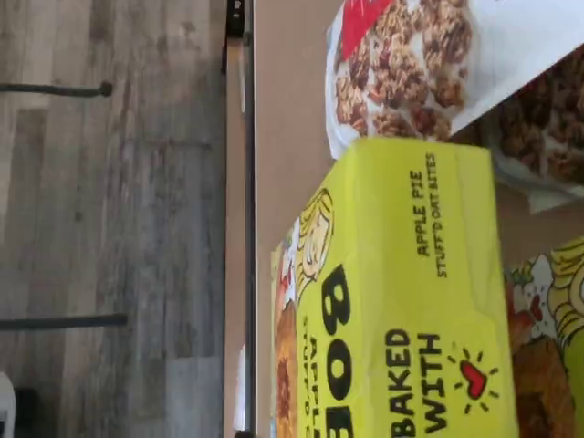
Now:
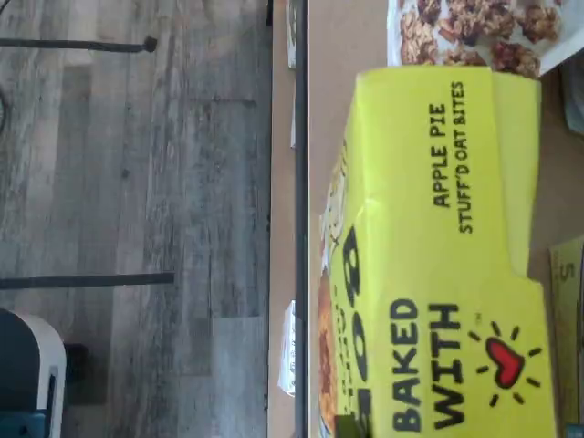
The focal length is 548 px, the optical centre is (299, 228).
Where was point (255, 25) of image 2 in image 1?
[210, 72]
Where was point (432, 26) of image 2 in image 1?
[361, 90]
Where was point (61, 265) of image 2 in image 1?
[11, 308]
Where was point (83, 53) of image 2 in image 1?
[37, 97]
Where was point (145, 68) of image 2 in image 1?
[100, 113]
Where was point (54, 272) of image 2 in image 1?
[3, 316]
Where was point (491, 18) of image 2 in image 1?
[409, 86]
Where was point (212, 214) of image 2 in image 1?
[167, 255]
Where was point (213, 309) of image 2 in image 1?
[168, 351]
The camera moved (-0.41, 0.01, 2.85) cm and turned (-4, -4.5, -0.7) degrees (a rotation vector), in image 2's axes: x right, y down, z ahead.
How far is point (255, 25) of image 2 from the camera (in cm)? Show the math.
In image 1: (210, 72)
Lens distortion: small
With the camera's turn undone = (210, 72) rotated by (4, 4.5, 0.7) degrees = (254, 31)
Shift in y = 31 − 25 = 6 px, too small to triangulate
Estimated depth ≈ 113.1 cm
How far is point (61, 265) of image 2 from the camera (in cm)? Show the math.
In image 1: (11, 308)
Lens distortion: small
With the camera's turn undone = (11, 308) rotated by (4, 4.5, 0.7) degrees = (65, 264)
Shift in x = 65 − 61 = 4 px, too small to triangulate
Estimated depth ≈ 98.0 cm
